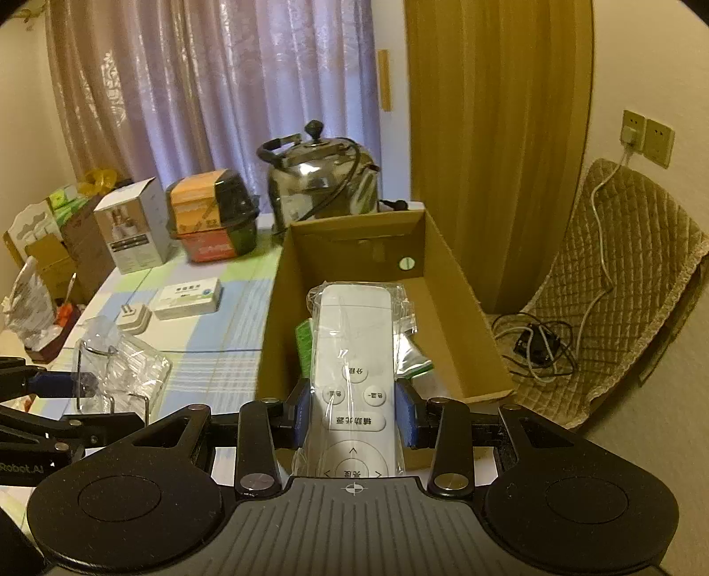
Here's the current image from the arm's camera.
the wrapped remote control @ (353,355) camera range - 0.144m.
distance from the wrapped remote control @ (353,355) to the spot at (443,119) - 0.716m.
the cardboard box @ (470,319) range from camera - 0.339m.
distance from camera to the spot at (157,82) - 1.118m.
the spot at (214,63) minus the spot at (540,167) depth - 0.413m.
estimated 3D distance, the spot at (157,82) to the cardboard box @ (470,319) - 1.721m.
3D dist the spot at (540,167) to the spot at (511,177) - 0.093m.
